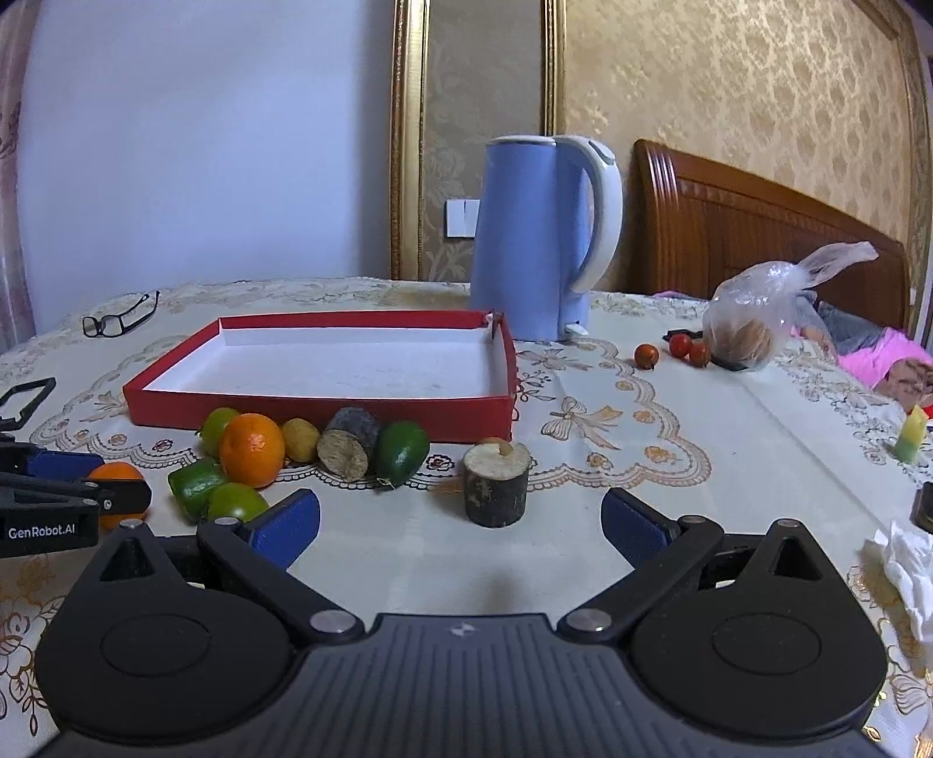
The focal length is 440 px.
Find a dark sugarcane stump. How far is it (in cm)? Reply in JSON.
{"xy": [497, 467], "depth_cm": 21.6}
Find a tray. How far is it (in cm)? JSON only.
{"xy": [438, 369], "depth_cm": 39.5}
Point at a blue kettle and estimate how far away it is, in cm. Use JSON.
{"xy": [539, 262], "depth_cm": 44.9}
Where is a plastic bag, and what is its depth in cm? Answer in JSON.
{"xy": [750, 314], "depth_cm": 37.8}
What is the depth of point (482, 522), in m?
0.221
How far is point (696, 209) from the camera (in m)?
0.984
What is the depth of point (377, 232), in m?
1.023
